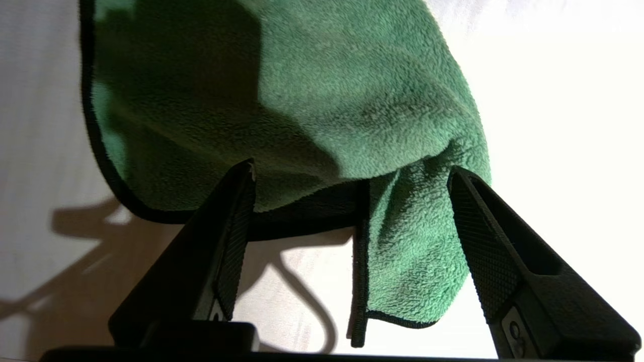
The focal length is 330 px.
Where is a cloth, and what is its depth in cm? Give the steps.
Location: (314, 87)
Opposite edges: (99, 163), (488, 163)
Apparent span = 488 - 99 = 389 px
Physical span ≈ 18.4 cm
Depth = focal length · physical span / apparent span = 330 · 18.4 / 389 = 15.6 cm
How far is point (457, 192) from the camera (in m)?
0.120
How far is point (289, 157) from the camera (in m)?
0.148
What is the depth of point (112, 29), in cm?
14.3
